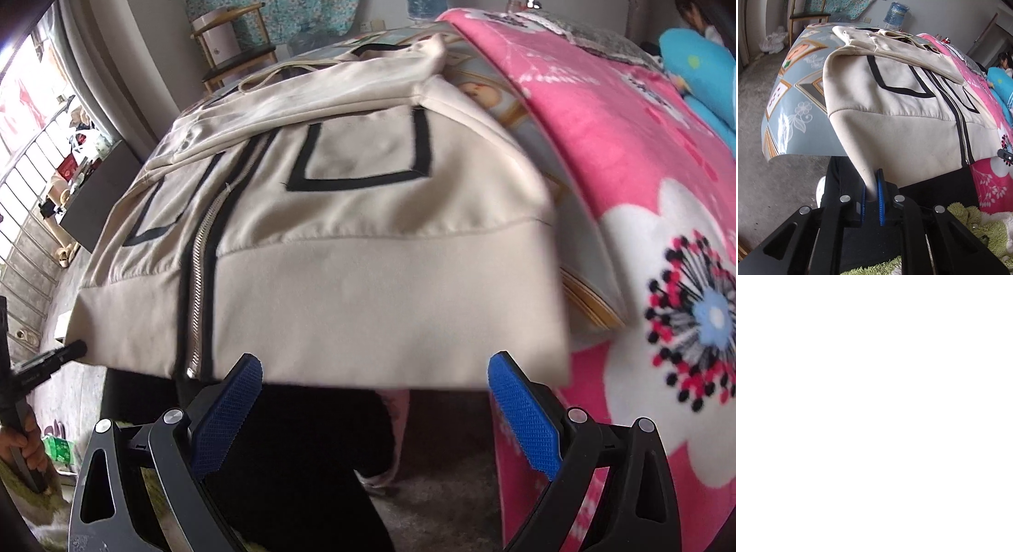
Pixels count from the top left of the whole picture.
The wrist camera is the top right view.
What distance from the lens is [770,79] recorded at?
70.4cm

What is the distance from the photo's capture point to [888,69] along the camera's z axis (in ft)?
0.774

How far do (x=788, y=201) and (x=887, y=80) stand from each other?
0.614 m

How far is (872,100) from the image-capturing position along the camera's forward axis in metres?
0.166

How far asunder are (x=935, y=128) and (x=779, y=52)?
5.333 feet

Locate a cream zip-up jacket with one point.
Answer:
(890, 131)

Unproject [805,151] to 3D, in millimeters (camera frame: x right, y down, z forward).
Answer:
(-74, 14, 124)

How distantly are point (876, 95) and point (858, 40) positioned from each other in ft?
0.597

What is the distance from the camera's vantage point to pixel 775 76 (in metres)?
0.730

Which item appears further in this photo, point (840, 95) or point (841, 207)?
point (840, 95)

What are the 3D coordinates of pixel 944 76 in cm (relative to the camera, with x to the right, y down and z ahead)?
(22.1, -19.8, 34.2)

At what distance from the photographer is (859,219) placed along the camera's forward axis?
0.062 metres

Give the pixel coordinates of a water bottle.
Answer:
(895, 12)

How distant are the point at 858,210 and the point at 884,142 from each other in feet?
0.298

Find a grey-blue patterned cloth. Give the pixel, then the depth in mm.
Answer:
(791,114), 139 mm

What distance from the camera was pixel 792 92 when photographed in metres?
0.156

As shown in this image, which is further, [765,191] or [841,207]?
[765,191]

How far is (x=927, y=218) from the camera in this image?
0.063m

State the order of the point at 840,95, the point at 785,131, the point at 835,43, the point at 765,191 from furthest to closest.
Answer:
the point at 765,191 → the point at 835,43 → the point at 840,95 → the point at 785,131

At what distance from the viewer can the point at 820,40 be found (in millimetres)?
257
